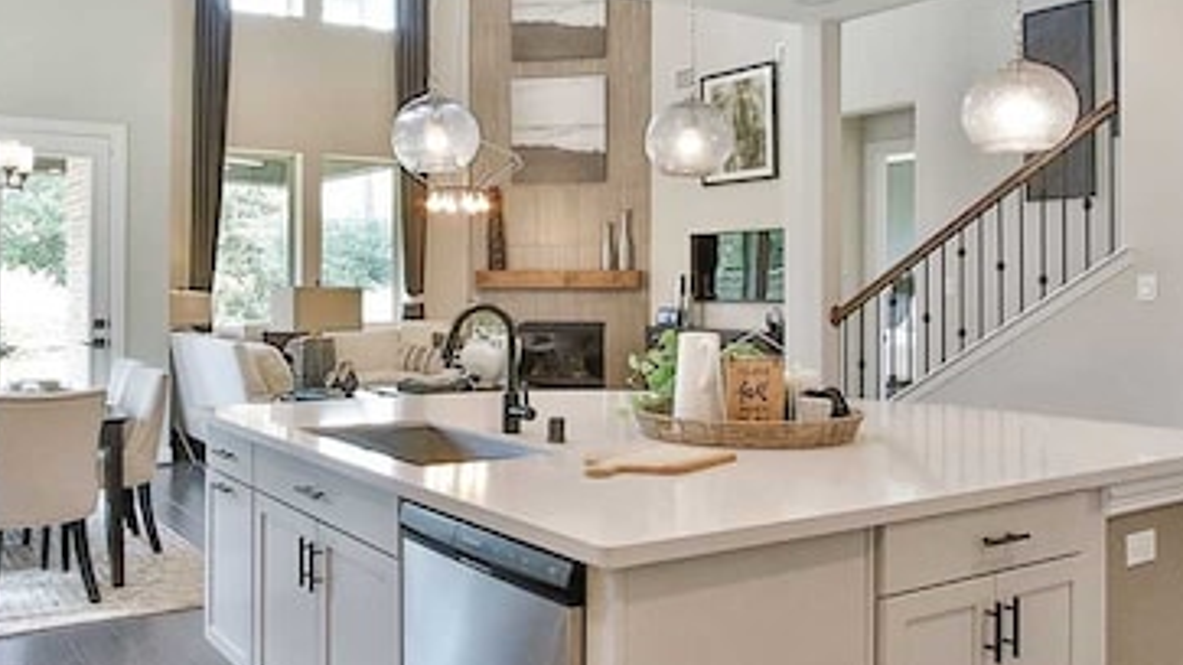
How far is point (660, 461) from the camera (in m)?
2.53
